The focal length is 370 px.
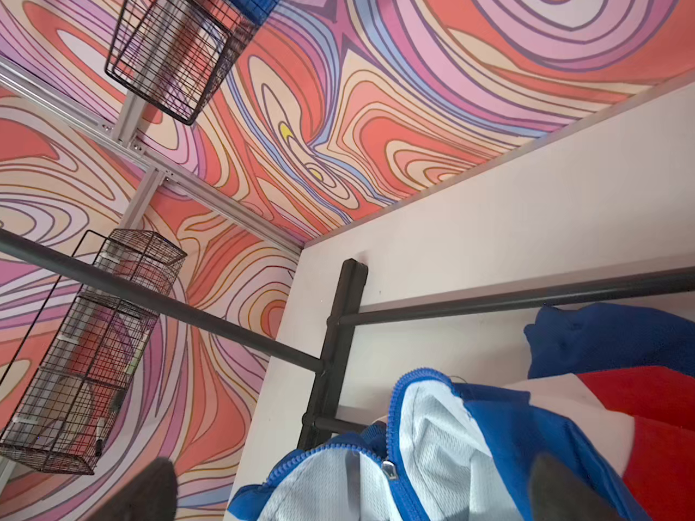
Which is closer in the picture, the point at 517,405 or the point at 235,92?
the point at 517,405

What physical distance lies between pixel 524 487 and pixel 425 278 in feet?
1.435

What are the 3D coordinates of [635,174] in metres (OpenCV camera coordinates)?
(0.315, -0.087, 0.394)

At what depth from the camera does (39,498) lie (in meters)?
0.612

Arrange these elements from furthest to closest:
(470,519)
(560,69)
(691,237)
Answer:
(560,69), (691,237), (470,519)

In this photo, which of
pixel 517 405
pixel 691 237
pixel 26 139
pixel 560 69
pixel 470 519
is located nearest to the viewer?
pixel 517 405

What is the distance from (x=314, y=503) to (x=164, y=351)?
0.640 metres

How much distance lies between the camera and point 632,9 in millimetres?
386

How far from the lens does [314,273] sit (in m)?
0.851

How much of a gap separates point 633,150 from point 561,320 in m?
0.215

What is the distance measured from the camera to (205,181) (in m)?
0.879

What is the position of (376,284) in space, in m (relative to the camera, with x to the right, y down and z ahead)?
(0.051, 0.042, 0.661)

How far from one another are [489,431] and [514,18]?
0.447 metres

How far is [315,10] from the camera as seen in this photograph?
0.482 metres

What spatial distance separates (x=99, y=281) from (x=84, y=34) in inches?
16.33

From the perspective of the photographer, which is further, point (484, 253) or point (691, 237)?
point (484, 253)

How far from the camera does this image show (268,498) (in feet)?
0.809

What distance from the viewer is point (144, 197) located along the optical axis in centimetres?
79.0

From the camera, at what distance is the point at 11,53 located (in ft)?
2.207

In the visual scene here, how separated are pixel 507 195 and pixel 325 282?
415 millimetres

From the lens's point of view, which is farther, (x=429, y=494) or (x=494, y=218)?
(x=494, y=218)

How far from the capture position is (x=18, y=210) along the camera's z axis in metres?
0.672

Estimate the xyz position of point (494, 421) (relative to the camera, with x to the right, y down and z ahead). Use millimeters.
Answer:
(63, 65, 155)
